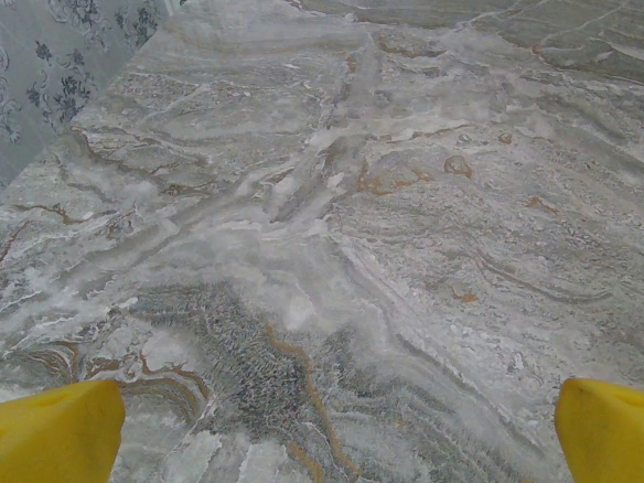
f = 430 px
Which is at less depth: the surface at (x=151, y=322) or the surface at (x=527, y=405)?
the surface at (x=527, y=405)
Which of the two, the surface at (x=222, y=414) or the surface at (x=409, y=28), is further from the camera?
the surface at (x=409, y=28)
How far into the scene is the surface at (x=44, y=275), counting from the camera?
~19.8 centimetres
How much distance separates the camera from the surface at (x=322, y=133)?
~24.1 centimetres
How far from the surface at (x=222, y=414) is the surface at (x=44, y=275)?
~11.2 centimetres
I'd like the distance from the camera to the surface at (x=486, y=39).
~28.7 centimetres
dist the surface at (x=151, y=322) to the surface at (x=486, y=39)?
~27.1 centimetres
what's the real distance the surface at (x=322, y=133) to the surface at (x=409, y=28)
~12.9 centimetres
